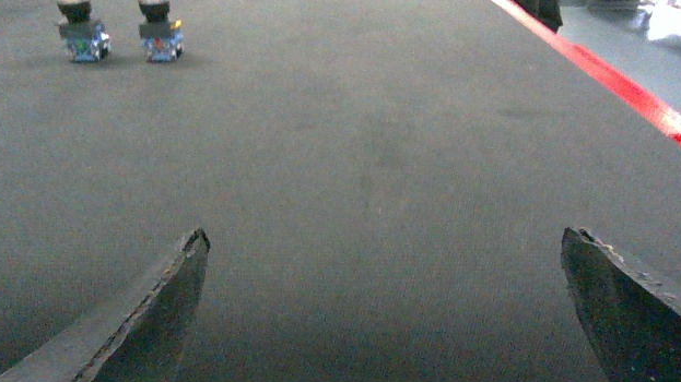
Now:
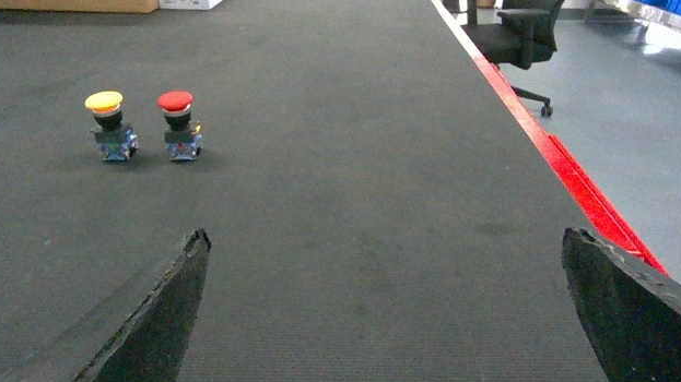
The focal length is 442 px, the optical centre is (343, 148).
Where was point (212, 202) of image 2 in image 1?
[191, 92]
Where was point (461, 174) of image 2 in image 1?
[478, 72]
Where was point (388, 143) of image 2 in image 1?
[394, 50]
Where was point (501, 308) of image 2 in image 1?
[537, 179]
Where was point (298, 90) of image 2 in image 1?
[294, 13]
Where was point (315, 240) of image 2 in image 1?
[310, 121]
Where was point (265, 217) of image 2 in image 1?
[252, 103]
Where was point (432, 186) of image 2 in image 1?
[445, 81]
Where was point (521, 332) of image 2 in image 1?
[565, 200]
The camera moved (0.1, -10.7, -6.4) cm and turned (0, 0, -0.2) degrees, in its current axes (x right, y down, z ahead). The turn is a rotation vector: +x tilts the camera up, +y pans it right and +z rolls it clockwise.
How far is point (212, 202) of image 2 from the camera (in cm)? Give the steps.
Same point in image 1: (191, 92)
Lens distortion: small
Corrected for the turn = (191, 92) rotated by (0, 0, 0.2) degrees = (191, 91)
Parallax in y = 91 - 202 = -111 px
Pixels from centre = 91 - 148 = -57 px
Depth = (focal length · move down - pixels from centre · move ahead) / parallax = (442 · (-10.7) - (-57) · (-6.4)) / (-111) = (-4729.4 - 364.8) / (-111) = -5094.2 / (-111) = 45.9 cm
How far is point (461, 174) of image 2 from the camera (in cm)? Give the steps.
Same point in image 1: (478, 72)
Lens distortion: small
Corrected for the turn = (478, 72) rotated by (0, 0, 0.2) degrees = (478, 72)
Parallax in y = 72 - 174 = -102 px
Pixels from centre = 72 - 148 = -76 px
Depth = (focal length · move down - pixels from centre · move ahead) / parallax = (442 · (-10.7) - (-76) · (-6.4)) / (-102) = (-4729.4 - 486.4) / (-102) = -5215.8 / (-102) = 51.1 cm
